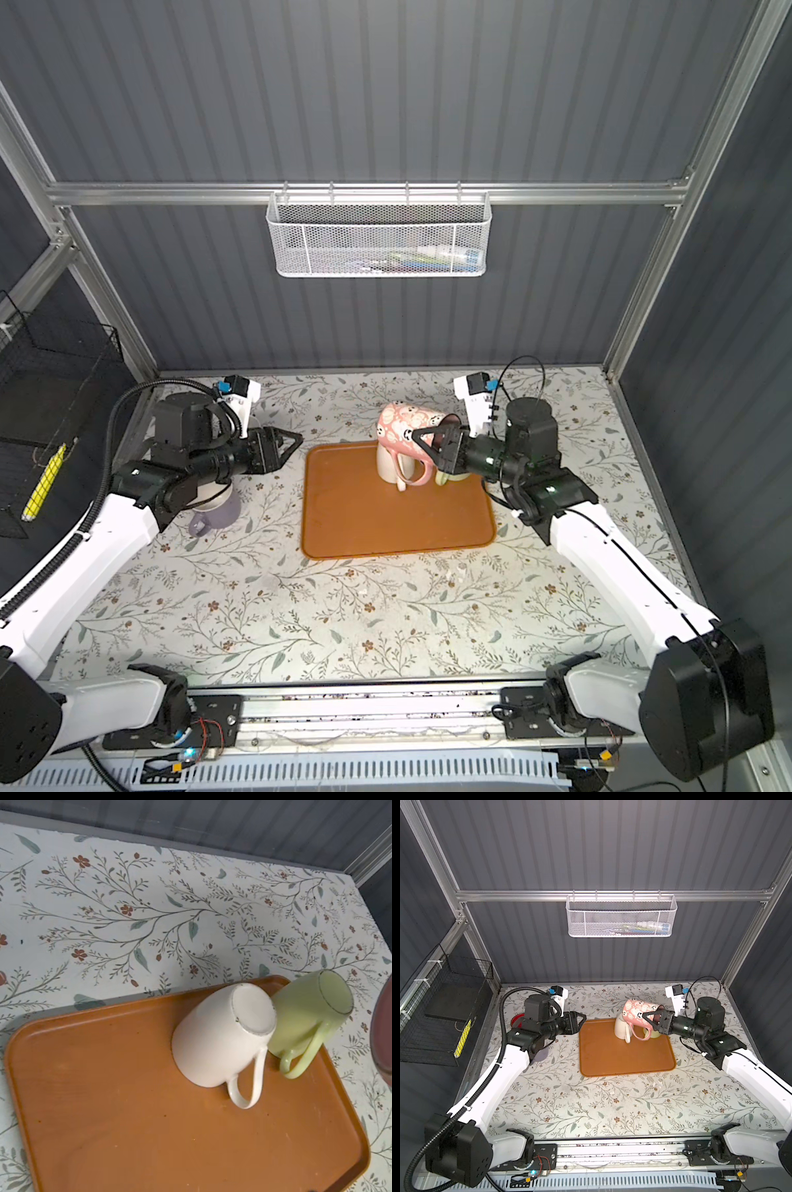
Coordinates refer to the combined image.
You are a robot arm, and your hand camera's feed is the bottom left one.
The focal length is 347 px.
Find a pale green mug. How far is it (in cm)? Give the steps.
Pixel: (310, 1011)
Edges: (271, 1053), (337, 973)
Size in the image = sqrt((337 - 271)**2 + (1053 - 973)**2) = 104 px
Physical size ~ 12.1 cm
Distance from the camera = focal length * physical size / size in the image = 347 * 12.1 / 104 = 40.4 cm
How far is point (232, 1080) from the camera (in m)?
0.372
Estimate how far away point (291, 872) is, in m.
0.657
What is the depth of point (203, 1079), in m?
0.364
